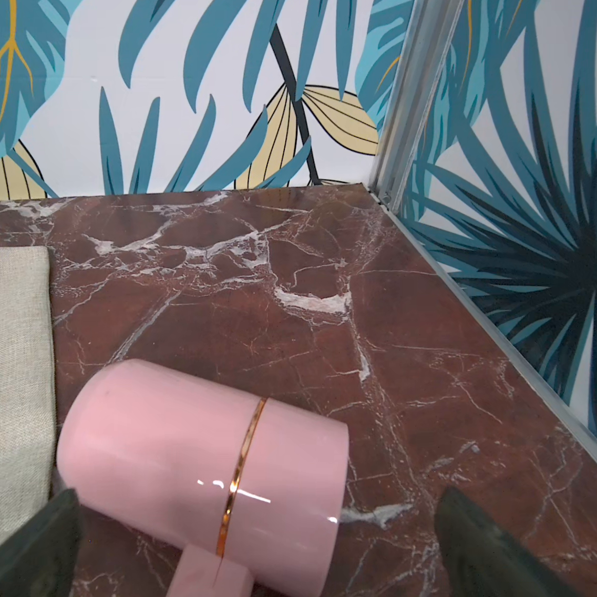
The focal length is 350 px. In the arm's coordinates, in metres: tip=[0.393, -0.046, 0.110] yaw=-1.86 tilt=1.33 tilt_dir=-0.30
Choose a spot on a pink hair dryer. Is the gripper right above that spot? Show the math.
Pink hair dryer: at (214, 467)
Going straight down, the gripper lands at: (251, 565)
Error right in the picture ≈ -0.015 m
Error up in the picture ≈ 0.025 m
Picture right, in the arm's axes = (cos(yaw), sin(yaw)) = (cos(-1.86), sin(-1.86)) = (-0.285, -0.958)
Picture up, in the arm's axes = (-sin(yaw), cos(yaw)) = (0.958, -0.285)
Move = error right × picture right + error up × picture up = -0.015 × (-0.285, -0.958) + 0.025 × (0.958, -0.285) = (0.028, 0.007) m
Goal = tip + move = (0.393, -0.046) + (0.028, 0.007) = (0.421, -0.039) m
Distance to move = √(0.028² + 0.007²) = 0.029 m
Lined up (within 0.02 m)? 0.029 ≥ 0.02, so no
